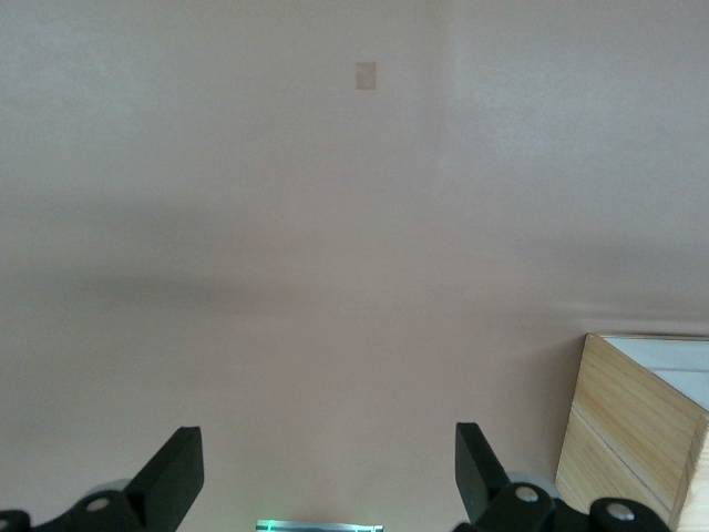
If you stretched a string from pixel <536, 31> straight to pixel <189, 58>, how long would it be?
1) 40 cm
2) 56 cm
3) 20 cm
4) 28 cm
1
Do you think pixel <525, 87> or pixel <484, 466> is closer to the camera?
1) pixel <525, 87>
2) pixel <484, 466>
2
Guess how far pixel <536, 31> is from the lens.
1) 95 cm
2) 49 cm
3) 25 cm
2
If I'm looking through this camera, how far away is pixel <189, 58>?
1) 209 cm
2) 100 cm
3) 23 cm
4) 48 cm
4
